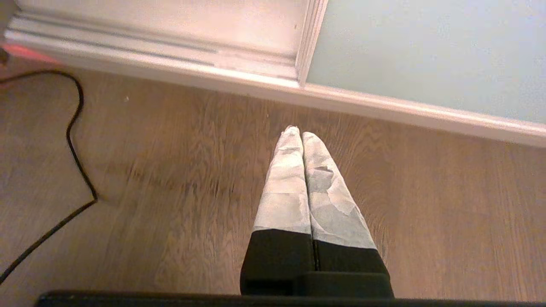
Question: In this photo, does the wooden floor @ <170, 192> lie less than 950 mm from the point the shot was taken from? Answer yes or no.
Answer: Yes.

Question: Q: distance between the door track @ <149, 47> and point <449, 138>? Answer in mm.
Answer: Estimated: 874 mm.

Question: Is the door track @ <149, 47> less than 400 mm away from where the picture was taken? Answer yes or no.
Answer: No.

